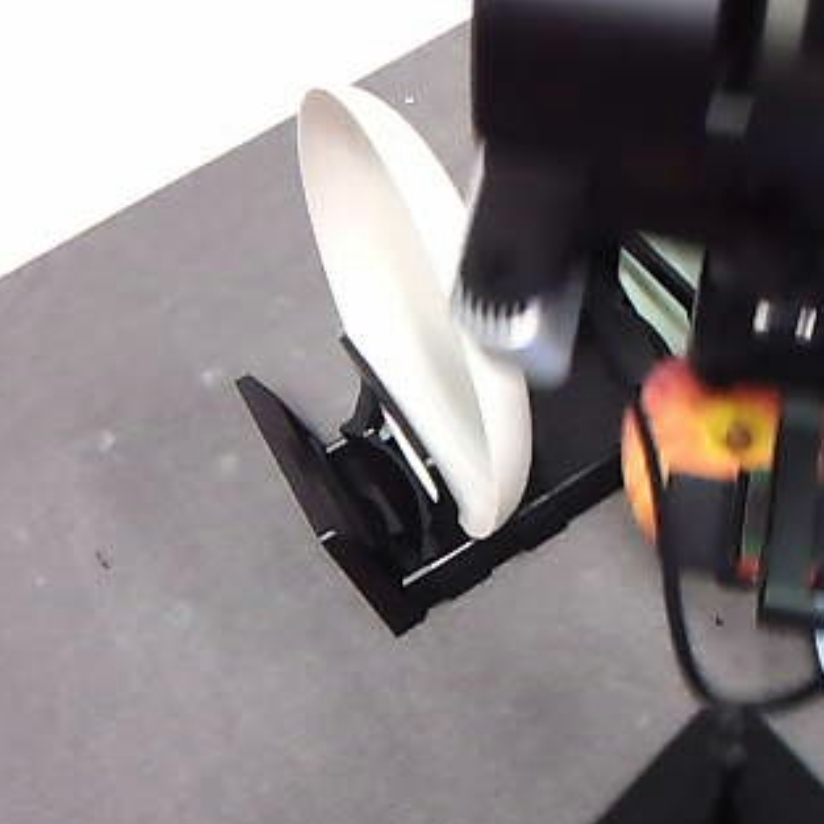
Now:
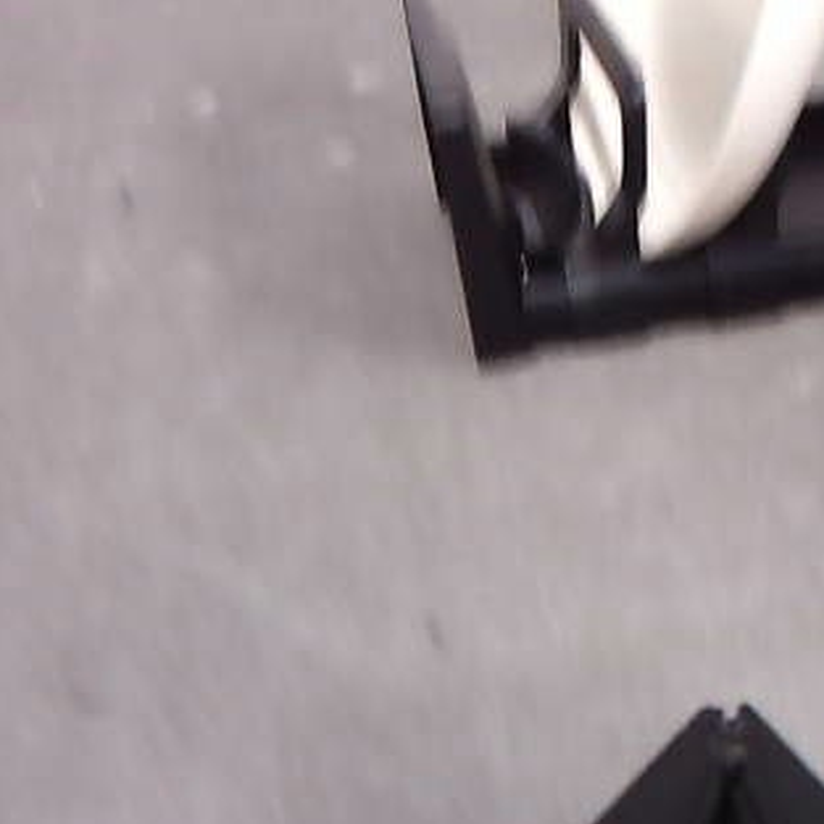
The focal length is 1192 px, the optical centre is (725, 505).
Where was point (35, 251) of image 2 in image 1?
[65, 627]
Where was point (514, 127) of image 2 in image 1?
[346, 429]
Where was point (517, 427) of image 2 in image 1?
[434, 674]
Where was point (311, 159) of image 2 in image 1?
[209, 473]
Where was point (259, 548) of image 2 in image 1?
[320, 815]
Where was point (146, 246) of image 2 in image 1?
[136, 597]
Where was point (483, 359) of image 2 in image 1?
[395, 628]
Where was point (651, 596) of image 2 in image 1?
[547, 772]
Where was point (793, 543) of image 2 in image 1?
[615, 708]
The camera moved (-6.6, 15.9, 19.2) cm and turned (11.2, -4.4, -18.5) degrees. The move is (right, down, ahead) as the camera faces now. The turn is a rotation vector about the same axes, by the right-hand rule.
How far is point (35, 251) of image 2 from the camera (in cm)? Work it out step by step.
Match in image 1: (65, 627)
Lens distortion: small
Corrected for the turn = (65, 627) rotated by (-11.2, 4.4, 18.5) degrees = (125, 655)
Parallax in y = 655 - 251 = 404 px
Pixels from centre = 655 - 505 = 150 px
Depth = (focal length * move down - pixels from centre * move ahead) / parallax = (1192 * 15.9 - 150 * 19.2) / 404 = (18952.8 - 2880) / 404 = 16072.8 / 404 = 39.8 cm
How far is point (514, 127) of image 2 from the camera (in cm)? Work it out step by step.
Match in image 1: (346, 429)
Lens distortion: small
Corrected for the turn = (346, 429) rotated by (-11.2, 4.4, 18.5) degrees = (450, 558)
Parallax in y = 558 - 127 = 431 px
Pixels from centre = 558 - 505 = 53 px
Depth = (focal length * move down - pixels from centre * move ahead) / parallax = (1192 * 15.9 - 53 * 19.2) / 431 = (18952.8 - 1017.6) / 431 = 17935.2 / 431 = 41.6 cm
